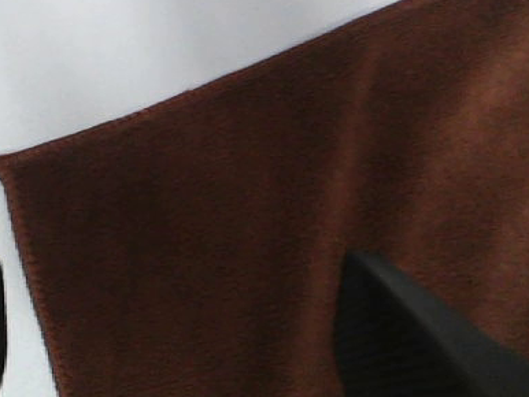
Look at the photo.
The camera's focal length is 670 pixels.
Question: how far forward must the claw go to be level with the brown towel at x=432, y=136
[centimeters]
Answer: ~10.5 cm

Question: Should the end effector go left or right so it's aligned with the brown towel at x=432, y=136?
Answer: right

